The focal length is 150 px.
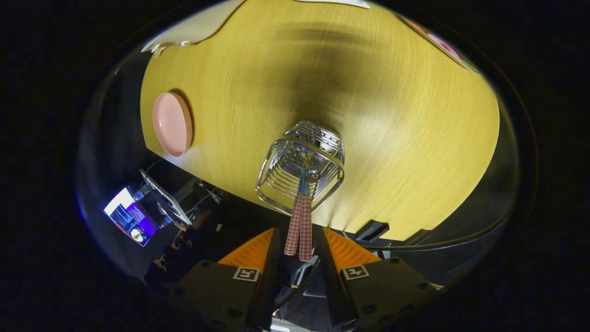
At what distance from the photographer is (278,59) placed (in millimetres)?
154

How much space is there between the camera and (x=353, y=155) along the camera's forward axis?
21.5 centimetres

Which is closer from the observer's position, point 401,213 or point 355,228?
point 401,213

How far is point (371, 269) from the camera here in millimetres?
58

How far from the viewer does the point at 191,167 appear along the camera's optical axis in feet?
1.240

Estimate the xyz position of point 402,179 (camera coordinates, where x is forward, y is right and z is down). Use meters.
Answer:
(0.211, 0.174, 0.015)

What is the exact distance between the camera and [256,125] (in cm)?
23.2

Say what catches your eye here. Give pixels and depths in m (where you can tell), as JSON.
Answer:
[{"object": "lit screen", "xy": [131, 221]}, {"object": "wooden table", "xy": [392, 115], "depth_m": 0.160}, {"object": "pink plate", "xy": [171, 124]}, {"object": "wire cutlery holder", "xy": [302, 166]}]

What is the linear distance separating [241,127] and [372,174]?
239 millimetres

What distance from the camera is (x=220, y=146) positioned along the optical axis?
28.7 cm

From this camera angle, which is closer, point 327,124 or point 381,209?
point 327,124

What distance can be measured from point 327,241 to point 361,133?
163 mm

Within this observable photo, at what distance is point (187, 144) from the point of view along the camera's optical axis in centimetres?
28.2

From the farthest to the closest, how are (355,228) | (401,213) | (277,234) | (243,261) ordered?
1. (355,228)
2. (401,213)
3. (277,234)
4. (243,261)

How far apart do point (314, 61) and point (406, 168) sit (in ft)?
0.742

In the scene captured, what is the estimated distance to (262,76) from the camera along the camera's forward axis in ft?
0.581

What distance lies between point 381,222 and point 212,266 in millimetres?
327

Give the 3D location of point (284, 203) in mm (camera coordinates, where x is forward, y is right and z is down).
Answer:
(328, -33, 79)
